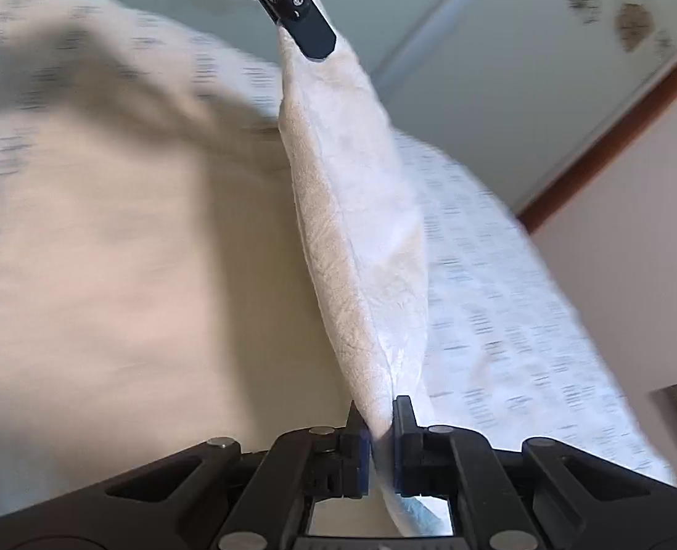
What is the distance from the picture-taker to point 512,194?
60.89 inches

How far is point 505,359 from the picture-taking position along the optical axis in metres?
0.41

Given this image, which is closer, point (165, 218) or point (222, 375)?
point (222, 375)

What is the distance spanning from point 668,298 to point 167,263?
1448mm

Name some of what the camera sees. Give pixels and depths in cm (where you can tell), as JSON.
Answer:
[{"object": "pants", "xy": [354, 232]}, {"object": "bed", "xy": [508, 332], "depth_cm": 45.2}]

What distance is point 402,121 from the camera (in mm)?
1174

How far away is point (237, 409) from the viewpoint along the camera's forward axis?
0.21 metres

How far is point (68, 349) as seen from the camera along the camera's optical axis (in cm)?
17.8

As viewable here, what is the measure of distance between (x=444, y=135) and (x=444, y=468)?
1272mm

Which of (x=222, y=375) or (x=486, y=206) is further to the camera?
(x=486, y=206)

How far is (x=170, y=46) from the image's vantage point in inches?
15.15

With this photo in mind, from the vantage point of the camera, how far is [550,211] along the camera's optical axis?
5.099ft

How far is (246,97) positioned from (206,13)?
549 mm

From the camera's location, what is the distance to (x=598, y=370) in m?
0.56

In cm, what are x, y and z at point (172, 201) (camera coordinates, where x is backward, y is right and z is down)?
(-27.6, -10.5, -4.7)

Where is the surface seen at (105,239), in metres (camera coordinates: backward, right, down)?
(-0.227, -0.127, -0.021)

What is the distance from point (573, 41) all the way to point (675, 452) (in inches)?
48.78

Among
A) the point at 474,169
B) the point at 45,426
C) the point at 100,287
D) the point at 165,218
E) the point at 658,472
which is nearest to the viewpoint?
the point at 45,426
